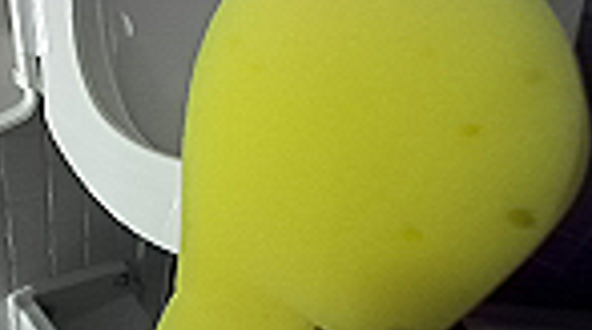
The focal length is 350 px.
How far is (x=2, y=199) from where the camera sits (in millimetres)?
692

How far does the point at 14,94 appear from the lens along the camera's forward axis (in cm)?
39.6

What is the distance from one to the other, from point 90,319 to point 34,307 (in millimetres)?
184

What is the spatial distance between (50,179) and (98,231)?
210 mm

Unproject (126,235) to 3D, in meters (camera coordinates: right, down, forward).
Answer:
(-0.478, 0.200, 0.978)

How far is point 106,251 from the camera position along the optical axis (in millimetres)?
948

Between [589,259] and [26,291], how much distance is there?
1.088m

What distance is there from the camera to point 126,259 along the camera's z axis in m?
1.021

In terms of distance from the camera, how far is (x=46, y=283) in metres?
0.836

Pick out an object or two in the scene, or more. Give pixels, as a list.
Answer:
- sponge [384, 171]

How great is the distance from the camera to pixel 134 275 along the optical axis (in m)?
1.058

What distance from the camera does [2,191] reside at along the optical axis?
2.252ft

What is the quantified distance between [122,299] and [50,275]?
0.229m

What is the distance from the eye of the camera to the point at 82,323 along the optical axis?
913 millimetres

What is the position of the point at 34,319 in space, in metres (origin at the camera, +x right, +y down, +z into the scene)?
(-0.575, 0.341, 0.748)
